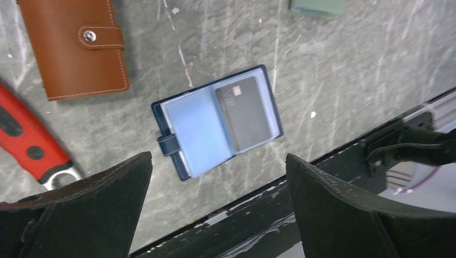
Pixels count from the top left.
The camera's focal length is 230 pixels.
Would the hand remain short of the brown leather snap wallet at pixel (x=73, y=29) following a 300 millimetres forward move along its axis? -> No.
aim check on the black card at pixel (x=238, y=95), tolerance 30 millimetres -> No.
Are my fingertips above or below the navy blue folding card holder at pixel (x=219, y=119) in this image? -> Below.
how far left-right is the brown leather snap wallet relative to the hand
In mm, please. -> Left by 132 millimetres.
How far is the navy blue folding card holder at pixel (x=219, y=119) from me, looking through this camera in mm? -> ~286 millimetres.
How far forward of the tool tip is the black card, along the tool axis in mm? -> ~135 millimetres.
